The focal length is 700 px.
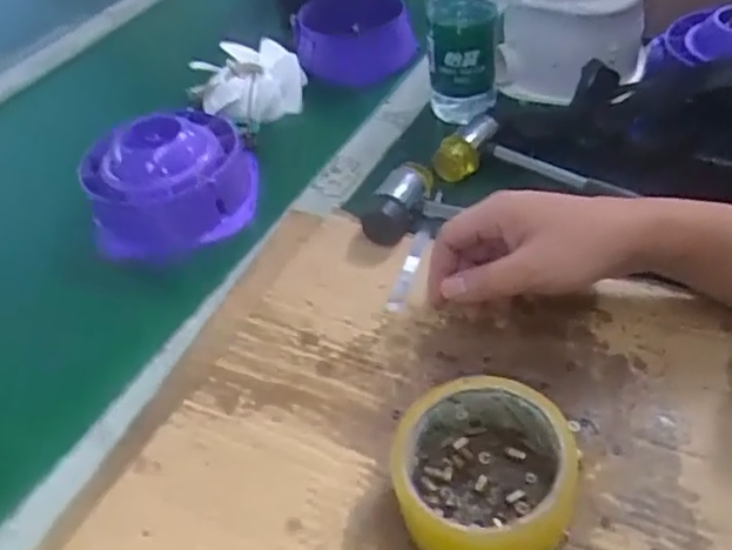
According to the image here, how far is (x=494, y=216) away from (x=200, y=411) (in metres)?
0.215

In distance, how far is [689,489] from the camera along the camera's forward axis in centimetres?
35.7

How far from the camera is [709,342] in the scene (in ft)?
1.362

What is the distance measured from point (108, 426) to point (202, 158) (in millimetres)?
238

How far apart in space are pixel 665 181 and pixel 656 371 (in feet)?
0.491

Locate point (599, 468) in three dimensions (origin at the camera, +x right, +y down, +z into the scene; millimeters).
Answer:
(126, 104, 371)

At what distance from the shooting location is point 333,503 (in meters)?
0.384

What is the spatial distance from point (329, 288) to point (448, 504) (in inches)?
7.19

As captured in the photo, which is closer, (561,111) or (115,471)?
(115,471)

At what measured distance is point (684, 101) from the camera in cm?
50.8

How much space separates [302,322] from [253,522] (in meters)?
0.140

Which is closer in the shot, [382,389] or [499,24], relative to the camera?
[382,389]

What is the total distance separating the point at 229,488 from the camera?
1.309 ft

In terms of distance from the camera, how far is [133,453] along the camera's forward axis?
42.9 cm

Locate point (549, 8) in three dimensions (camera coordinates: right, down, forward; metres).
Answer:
(0.163, -0.236, 0.607)

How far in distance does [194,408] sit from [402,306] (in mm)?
147

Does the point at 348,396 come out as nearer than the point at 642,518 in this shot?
No

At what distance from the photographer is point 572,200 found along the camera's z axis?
1.387ft

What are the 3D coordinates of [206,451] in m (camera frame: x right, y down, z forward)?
(-0.092, 0.102, 0.415)

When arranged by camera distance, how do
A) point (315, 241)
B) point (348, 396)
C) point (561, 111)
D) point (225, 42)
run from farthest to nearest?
1. point (225, 42)
2. point (561, 111)
3. point (315, 241)
4. point (348, 396)

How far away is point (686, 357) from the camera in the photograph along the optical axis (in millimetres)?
411

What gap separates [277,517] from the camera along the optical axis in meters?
0.381

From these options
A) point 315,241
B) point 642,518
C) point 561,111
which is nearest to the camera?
point 642,518
